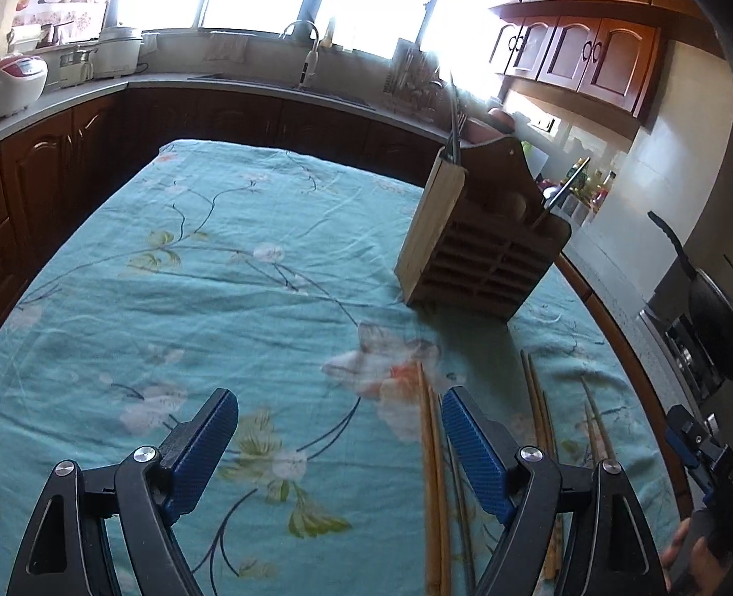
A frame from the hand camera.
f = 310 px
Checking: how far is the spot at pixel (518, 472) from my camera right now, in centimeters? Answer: about 6.7 cm
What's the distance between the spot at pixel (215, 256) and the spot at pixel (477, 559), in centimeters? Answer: about 31.3 cm
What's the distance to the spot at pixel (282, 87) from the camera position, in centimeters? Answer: about 113.2 cm
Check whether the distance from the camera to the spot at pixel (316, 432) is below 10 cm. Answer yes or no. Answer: no
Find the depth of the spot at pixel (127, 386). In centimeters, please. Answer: about 14.4 cm
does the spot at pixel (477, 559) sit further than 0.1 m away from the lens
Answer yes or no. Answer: yes
